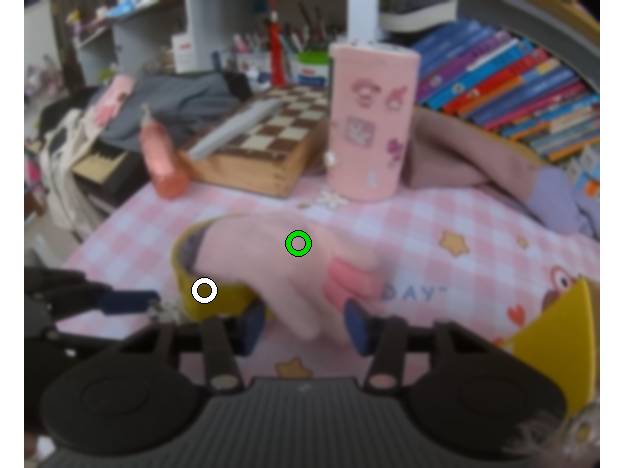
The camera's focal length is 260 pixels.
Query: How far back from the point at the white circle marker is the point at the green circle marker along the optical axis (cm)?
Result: 3.0 cm
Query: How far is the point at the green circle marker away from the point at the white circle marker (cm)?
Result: 6.8 cm
